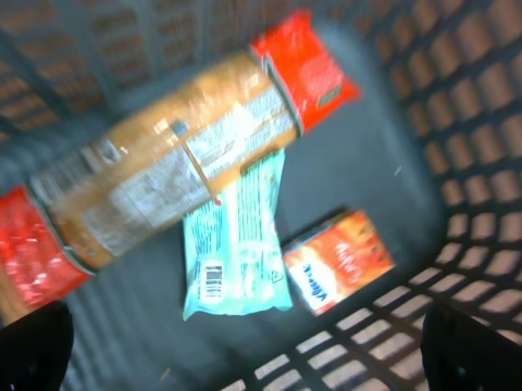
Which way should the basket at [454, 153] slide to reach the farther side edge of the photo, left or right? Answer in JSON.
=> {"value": "left"}
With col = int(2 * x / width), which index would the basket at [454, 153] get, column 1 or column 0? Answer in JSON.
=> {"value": "column 1"}
